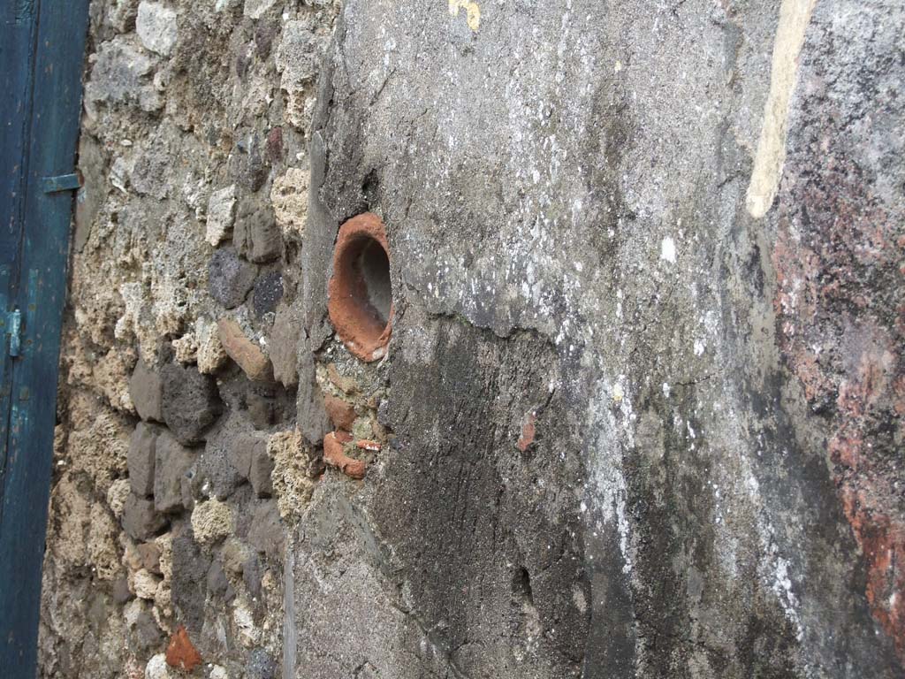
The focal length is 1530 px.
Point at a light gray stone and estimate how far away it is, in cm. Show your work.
Position in the image: (142, 459)
Endpoints: (140, 496), (144, 423)
Span in the image = √((144 − 140)² + (496 − 423)²) = 73 px
Real span ≈ 7.1 cm
Distance = focal length × real span ÷ span in the image = 1530 × 7.1 ÷ 73 = 148.8 cm
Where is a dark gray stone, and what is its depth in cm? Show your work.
Position in the image: (189, 576)
Endpoints: (185, 522), (193, 629)
Span in the image = √((193 − 185)² + (629 − 522)²) = 107 px
Real span ≈ 9.8 cm
Distance = focal length × real span ÷ span in the image = 1530 × 9.8 ÷ 107 = 140.1 cm
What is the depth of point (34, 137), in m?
1.574
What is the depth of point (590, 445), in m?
1.010
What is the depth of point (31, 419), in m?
1.592
